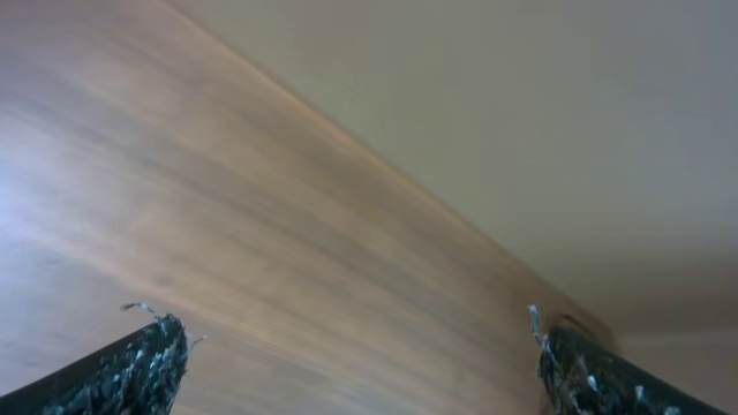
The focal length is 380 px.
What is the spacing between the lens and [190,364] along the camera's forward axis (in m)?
0.400

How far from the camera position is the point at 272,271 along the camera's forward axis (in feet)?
1.622

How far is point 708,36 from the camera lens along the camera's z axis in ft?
1.373

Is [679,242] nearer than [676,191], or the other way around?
[676,191]

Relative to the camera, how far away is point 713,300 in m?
0.770

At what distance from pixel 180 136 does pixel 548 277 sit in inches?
31.54

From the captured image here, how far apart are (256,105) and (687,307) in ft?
3.200

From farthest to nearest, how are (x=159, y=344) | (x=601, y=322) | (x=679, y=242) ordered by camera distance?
(x=601, y=322) → (x=679, y=242) → (x=159, y=344)

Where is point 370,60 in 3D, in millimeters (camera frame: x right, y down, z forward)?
(1, -216, 546)

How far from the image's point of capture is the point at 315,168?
600mm

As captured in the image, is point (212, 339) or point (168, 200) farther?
point (168, 200)

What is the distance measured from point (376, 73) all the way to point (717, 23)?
40.3cm

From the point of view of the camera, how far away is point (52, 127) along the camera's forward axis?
0.405 meters

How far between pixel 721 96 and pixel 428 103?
370mm

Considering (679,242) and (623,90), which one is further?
(679,242)

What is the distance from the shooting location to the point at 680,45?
1.417 feet

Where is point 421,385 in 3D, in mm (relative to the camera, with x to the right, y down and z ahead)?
(78, 270, 566)

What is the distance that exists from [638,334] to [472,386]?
60.6 cm

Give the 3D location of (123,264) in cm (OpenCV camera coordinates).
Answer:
(-26.4, 6.0, 39.8)

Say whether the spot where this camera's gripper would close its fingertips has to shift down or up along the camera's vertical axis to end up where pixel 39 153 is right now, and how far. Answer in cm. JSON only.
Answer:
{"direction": "up", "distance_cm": 9.1}

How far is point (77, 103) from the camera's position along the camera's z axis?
1.405 feet

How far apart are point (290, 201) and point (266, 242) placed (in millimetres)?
76

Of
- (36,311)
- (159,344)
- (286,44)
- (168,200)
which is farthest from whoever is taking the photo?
(286,44)

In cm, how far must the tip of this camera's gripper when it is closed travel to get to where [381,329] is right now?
49.0

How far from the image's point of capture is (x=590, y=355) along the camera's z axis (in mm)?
77

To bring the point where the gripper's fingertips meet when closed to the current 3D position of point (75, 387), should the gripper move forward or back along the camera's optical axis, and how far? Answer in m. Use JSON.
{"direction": "back", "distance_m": 0.036}

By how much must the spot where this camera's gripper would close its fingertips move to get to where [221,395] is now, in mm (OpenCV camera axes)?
(-161, 172, 312)
